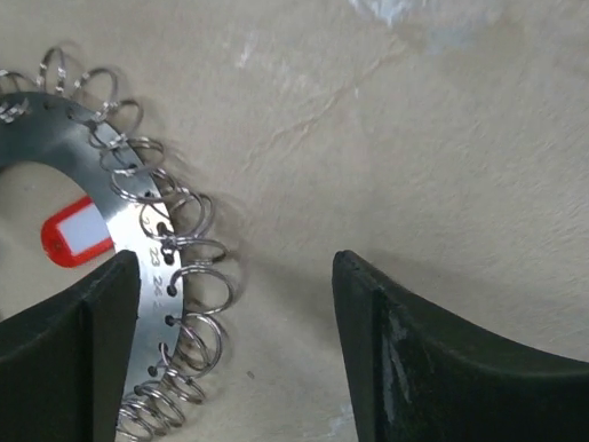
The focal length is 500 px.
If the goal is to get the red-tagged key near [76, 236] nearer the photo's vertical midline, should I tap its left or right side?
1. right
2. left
2
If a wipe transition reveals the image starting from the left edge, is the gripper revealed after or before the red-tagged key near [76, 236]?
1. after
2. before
1
